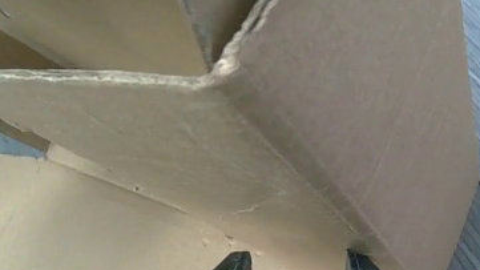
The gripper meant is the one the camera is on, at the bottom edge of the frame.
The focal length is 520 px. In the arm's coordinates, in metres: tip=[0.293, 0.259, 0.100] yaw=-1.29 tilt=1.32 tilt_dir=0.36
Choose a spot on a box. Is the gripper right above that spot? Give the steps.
Box: pixel (250, 31)
Going straight down, the gripper lands at: (293, 260)
Offset right in the image ~ 0.025 m (measured in the arm's xy plane; from this camera angle, the point appears left of the landing spot)
Offset up in the image ~ -0.001 m
Image right, in the arm's axes = (cos(yaw), sin(yaw)) = (cos(-1.29), sin(-1.29)) = (0.277, -0.961)
Image up, in the arm's axes = (-sin(yaw), cos(yaw)) = (0.961, 0.277)
Move = offset right * image right + offset up * image up = 0.025 * (0.277, -0.961) + (-0.001) * (0.961, 0.277) = (0.006, -0.024) m
Goal = tip + move = (0.293, 0.259) + (0.006, -0.024) = (0.299, 0.235) m
Length of the move = sqrt(0.006**2 + (-0.024)**2) = 0.025 m
Lined up (within 0.02 m)? 0.025 >= 0.02, so no
